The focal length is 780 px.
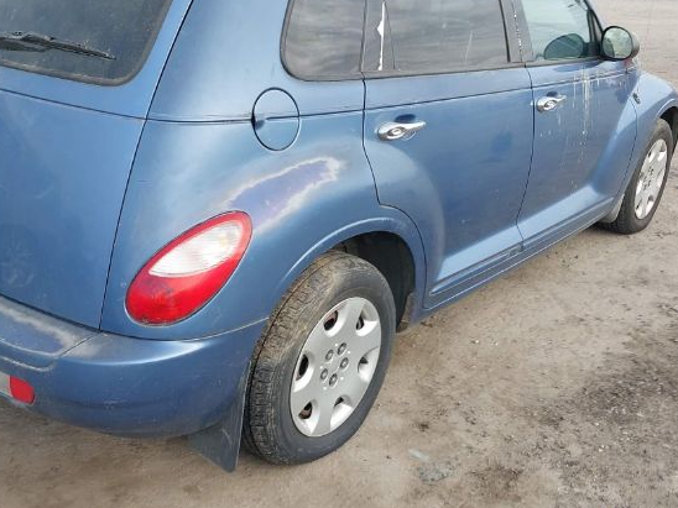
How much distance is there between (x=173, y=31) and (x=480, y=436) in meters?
1.87

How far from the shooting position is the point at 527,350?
3698 millimetres

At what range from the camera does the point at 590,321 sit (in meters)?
4.01

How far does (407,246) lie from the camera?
111 inches

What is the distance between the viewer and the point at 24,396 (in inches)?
84.1

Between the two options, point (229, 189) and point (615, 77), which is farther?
point (615, 77)

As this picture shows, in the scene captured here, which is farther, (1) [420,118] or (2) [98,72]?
(1) [420,118]

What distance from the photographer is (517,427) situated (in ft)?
10.1

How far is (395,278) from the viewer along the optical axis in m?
2.97

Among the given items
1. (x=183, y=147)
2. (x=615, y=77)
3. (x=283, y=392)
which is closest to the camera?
(x=183, y=147)

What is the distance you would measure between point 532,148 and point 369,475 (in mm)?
1578

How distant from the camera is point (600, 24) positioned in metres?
4.10

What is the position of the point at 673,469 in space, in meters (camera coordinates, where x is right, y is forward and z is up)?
(1.21, 2.88, -0.78)

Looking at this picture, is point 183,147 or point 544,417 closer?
point 183,147

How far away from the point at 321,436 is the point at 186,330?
843mm

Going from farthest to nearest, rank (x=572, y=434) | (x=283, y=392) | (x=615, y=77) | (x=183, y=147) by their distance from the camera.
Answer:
(x=615, y=77)
(x=572, y=434)
(x=283, y=392)
(x=183, y=147)

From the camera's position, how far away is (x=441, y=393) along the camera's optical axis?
3296 millimetres

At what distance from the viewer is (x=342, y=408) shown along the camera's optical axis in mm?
2801

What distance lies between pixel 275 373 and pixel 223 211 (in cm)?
57

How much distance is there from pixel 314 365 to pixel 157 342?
2.17 feet

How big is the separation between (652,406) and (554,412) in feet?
1.39

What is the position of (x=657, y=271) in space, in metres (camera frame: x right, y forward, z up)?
(1.87, 4.66, -0.10)

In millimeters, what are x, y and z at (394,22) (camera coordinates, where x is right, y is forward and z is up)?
(191, 2726, 808)
